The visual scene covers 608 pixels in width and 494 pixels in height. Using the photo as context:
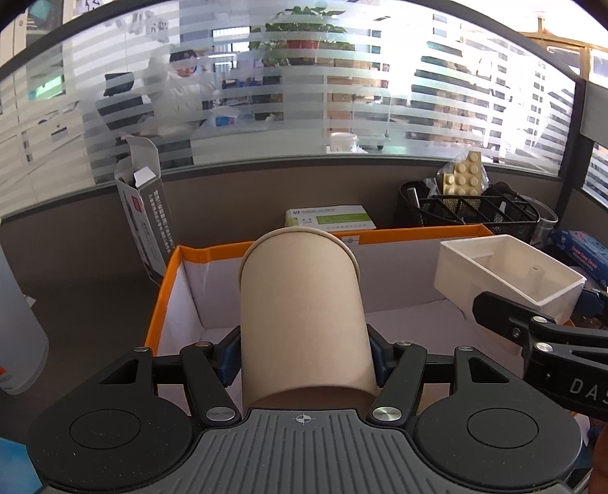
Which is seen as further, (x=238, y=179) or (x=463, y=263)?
(x=238, y=179)

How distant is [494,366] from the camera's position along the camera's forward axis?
7.4 cm

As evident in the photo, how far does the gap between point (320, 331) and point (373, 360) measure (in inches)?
1.03

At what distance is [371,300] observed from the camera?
27.8 cm

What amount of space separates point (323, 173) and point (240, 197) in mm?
96

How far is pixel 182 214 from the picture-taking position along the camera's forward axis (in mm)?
306

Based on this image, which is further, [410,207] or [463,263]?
[410,207]

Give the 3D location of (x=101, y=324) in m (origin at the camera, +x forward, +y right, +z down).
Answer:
(0.268, -0.242, 0.074)

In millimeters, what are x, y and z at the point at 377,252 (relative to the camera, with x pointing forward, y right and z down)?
(238, 62, -8)

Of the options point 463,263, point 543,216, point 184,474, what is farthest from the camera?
point 543,216

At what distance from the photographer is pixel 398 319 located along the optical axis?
281 millimetres

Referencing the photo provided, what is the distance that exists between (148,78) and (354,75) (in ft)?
0.708

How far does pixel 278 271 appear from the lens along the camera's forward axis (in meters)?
0.119

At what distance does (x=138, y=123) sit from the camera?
0.782ft

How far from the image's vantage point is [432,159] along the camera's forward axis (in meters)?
0.315

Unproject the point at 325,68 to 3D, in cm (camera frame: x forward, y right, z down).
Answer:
(24.1, 2.0, -19.8)

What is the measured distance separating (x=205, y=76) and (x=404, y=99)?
0.217m

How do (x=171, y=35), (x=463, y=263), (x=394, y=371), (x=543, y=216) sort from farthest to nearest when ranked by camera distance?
1. (x=543, y=216)
2. (x=171, y=35)
3. (x=463, y=263)
4. (x=394, y=371)

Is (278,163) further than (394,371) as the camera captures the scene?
Yes

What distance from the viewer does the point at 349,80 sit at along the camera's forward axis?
0.252 m

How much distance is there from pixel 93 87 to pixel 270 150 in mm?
222

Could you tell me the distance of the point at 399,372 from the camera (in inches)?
3.13

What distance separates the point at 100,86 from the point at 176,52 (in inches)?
3.67
